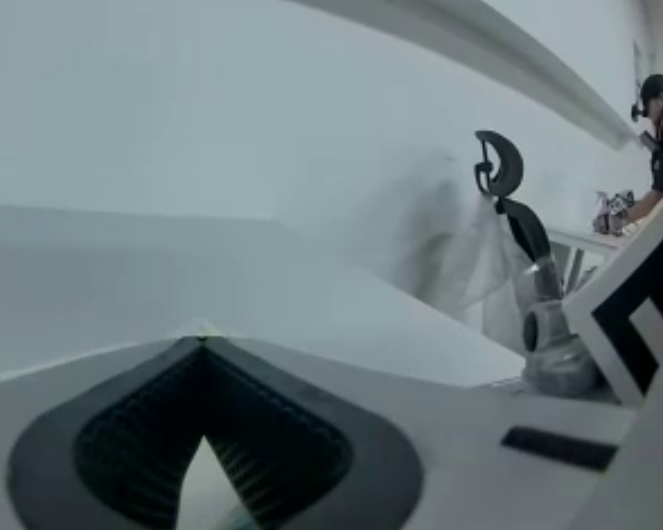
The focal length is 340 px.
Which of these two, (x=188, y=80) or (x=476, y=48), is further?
(x=476, y=48)

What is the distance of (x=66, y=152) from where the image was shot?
52.7 centimetres

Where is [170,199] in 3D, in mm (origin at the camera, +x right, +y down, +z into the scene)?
(-360, -141, 705)

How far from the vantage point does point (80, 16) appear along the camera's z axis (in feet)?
1.420

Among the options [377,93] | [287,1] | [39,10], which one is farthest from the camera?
[377,93]

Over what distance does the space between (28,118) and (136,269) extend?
0.441m

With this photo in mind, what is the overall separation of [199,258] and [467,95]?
115.4 centimetres

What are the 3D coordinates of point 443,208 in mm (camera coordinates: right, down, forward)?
(410, -191, 1292)

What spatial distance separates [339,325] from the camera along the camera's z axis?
438 mm

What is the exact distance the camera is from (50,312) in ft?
0.914

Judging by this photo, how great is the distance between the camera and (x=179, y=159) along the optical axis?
682 millimetres

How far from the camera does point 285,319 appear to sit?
422 mm

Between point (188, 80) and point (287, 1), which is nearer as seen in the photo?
point (188, 80)

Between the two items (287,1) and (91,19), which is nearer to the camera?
(91,19)

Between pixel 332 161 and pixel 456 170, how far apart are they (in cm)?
57.4

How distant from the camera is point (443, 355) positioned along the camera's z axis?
430mm

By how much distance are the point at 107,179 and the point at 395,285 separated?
999 millimetres

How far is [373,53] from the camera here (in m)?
0.892

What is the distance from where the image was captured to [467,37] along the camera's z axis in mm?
1119

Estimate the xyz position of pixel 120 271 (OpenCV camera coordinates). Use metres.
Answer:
(-0.279, 0.021, 0.407)

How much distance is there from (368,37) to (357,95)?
0.179 meters

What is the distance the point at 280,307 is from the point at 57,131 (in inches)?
22.76

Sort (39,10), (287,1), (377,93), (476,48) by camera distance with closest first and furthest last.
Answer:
(39,10) < (287,1) < (377,93) < (476,48)
